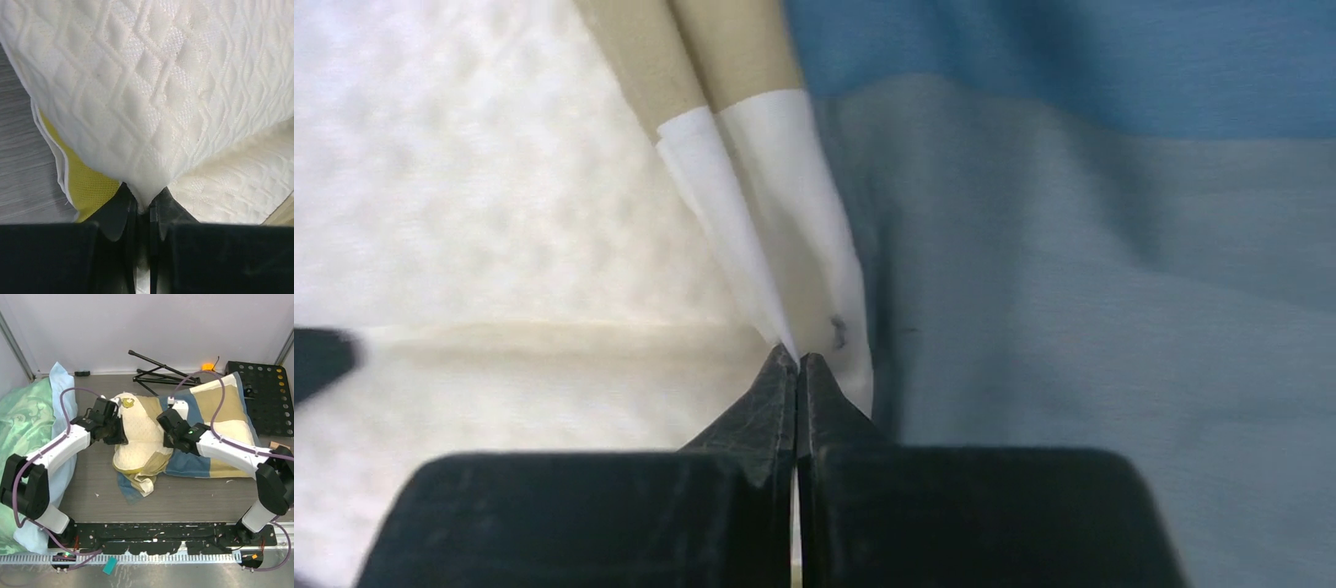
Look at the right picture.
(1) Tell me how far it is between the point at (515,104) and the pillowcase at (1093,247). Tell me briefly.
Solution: A string stretched from the point at (515,104) to the pillowcase at (1093,247) would measure 16.6 centimetres.
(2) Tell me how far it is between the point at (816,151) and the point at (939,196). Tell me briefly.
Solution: A string stretched from the point at (816,151) to the point at (939,196) would measure 3.7 centimetres.
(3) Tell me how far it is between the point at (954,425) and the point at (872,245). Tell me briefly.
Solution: A string stretched from the point at (954,425) to the point at (872,245) would measure 5.9 centimetres.
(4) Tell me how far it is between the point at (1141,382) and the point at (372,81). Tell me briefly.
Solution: A string stretched from the point at (1141,382) to the point at (372,81) would measure 23.5 centimetres.
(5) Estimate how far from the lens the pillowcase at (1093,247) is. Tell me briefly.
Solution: From the viewpoint of this photo, the pillowcase at (1093,247) is 15.2 centimetres away.
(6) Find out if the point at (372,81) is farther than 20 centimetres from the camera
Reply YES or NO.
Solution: NO.
